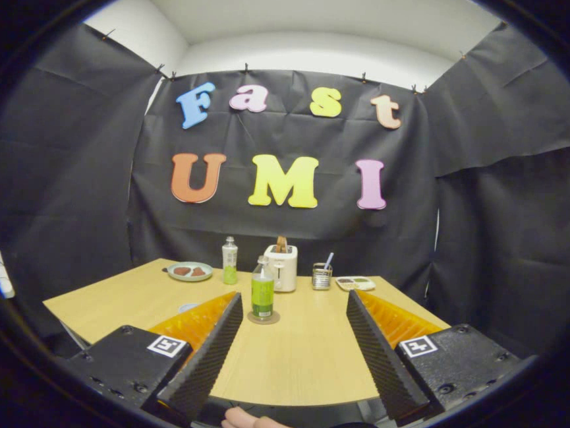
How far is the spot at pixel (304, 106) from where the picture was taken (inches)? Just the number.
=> 42.6
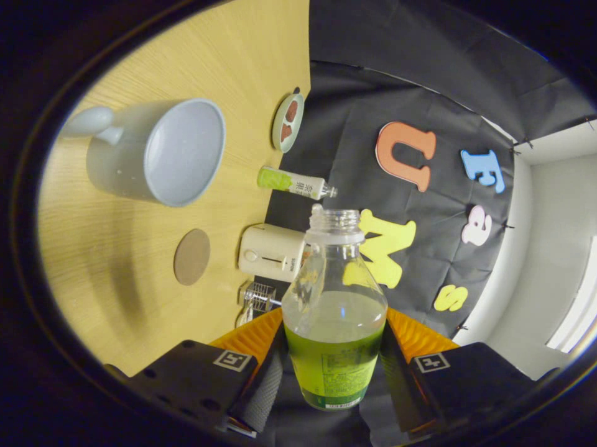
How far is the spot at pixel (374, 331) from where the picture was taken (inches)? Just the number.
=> 3.5
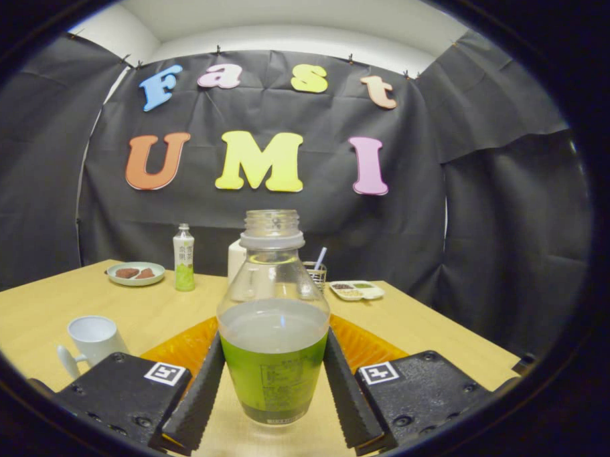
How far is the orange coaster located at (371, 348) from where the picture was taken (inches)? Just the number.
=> 3.6
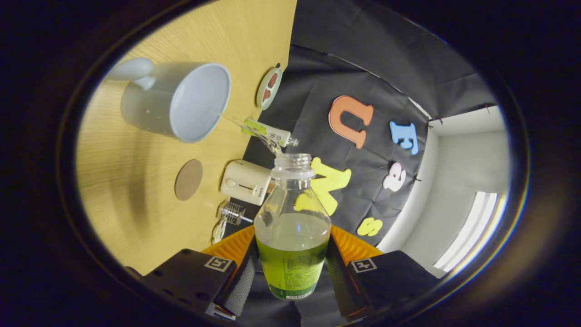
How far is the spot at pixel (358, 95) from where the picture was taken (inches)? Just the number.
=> 29.0
